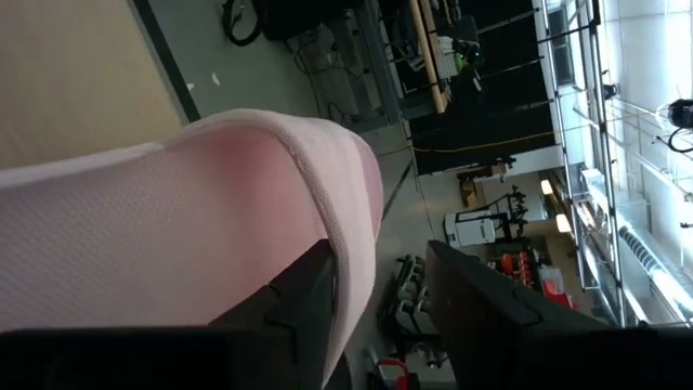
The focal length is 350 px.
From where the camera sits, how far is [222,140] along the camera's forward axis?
129 mm

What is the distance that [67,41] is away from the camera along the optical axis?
12.2 centimetres

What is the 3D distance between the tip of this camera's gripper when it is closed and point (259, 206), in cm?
6.7

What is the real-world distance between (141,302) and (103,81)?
85mm

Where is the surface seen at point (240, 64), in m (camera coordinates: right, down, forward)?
(-0.554, -0.686, 1.793)

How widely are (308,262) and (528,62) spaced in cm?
415.3

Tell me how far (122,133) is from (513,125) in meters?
4.259

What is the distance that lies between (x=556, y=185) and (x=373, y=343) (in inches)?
139.41

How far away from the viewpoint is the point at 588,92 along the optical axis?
3.791 metres

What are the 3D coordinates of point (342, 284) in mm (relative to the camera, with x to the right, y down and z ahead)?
(-2, 25, 100)

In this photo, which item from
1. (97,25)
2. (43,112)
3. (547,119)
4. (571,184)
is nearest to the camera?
(43,112)

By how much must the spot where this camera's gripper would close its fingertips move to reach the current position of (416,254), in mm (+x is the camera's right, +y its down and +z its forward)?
(731, 594, 3742)

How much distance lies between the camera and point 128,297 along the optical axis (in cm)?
12.9

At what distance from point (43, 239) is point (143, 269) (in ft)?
0.106

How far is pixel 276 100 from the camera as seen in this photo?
80.67 inches

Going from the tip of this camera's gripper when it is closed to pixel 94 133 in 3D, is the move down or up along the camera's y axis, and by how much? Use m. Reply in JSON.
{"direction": "up", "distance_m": 0.042}

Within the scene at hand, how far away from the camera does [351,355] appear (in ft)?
7.505

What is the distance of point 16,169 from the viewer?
0.342 feet

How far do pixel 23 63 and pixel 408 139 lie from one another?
4229 millimetres

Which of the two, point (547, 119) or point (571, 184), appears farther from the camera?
point (571, 184)

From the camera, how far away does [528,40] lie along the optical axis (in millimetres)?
3448

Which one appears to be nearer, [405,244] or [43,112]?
[43,112]

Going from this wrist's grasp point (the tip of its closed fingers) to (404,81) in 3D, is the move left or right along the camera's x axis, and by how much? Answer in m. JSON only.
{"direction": "right", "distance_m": 0.379}

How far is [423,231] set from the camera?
4.265 m

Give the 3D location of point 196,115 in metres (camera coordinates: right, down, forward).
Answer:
(-0.642, -0.349, 1.472)

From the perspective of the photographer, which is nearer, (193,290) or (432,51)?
(193,290)

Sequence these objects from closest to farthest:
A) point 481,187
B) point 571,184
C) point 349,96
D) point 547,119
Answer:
point 349,96
point 547,119
point 571,184
point 481,187
